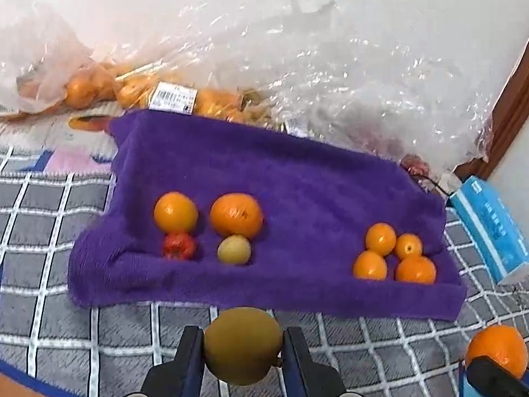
**Where along the depth axis is the purple towel located at x=320, y=195, counting from the camera? Answer in a sentence.**
In camera coordinates, the purple towel located at x=320, y=195 has a depth of 36.4 cm.

**What is the distance between the orange fruit located at x=174, y=210 and the purple towel located at x=320, y=195, measured point to point? Answer in a sentence.**
The estimated distance from the purple towel located at x=320, y=195 to the orange fruit located at x=174, y=210 is 17.8 cm.

**I need the width of the orange fruit located at x=174, y=210. Answer in a sentence.**
The physical width of the orange fruit located at x=174, y=210 comes out to 3.4 cm.

